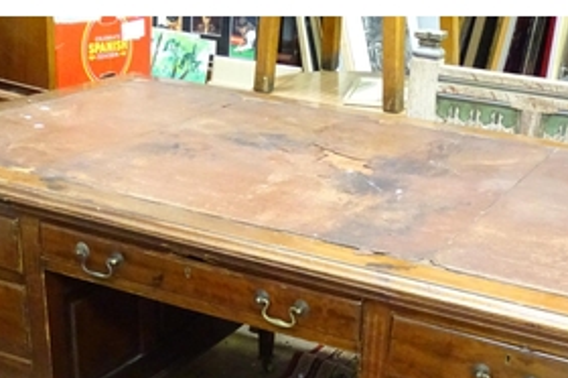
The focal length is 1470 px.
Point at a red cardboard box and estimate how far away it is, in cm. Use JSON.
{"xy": [102, 49], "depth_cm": 412.2}
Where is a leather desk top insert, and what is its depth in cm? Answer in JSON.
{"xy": [362, 275], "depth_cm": 261.5}
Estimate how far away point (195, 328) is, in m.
3.67
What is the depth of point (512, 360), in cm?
257.3
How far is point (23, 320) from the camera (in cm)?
305.2
